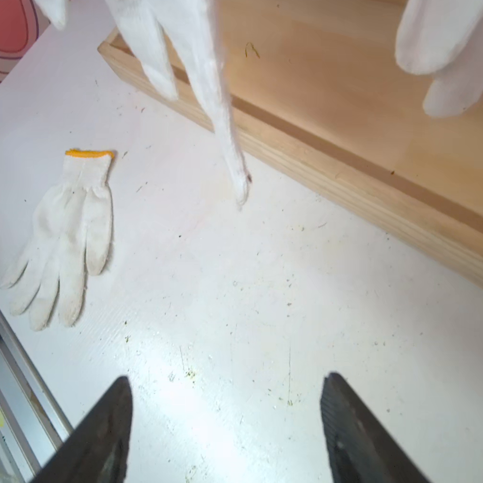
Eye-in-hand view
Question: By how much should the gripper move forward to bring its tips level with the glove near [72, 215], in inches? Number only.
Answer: 11.3

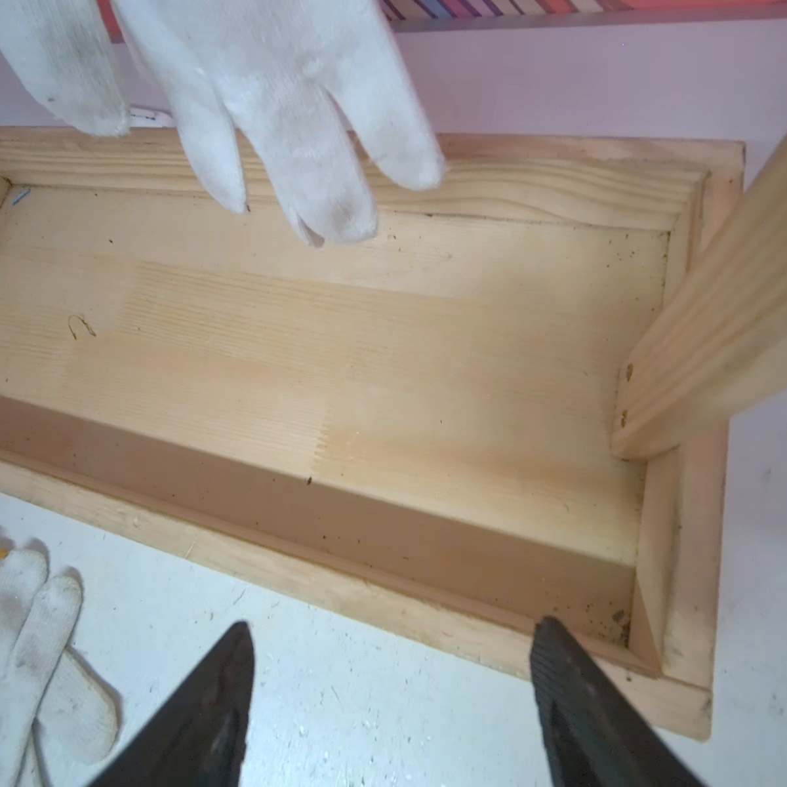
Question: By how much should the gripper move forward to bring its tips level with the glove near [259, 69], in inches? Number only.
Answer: 4.4

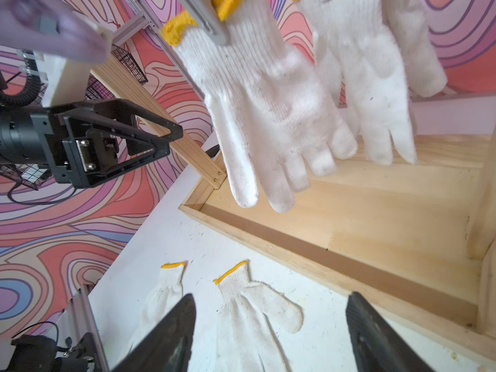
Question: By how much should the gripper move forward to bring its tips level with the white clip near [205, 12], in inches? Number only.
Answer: 3.3

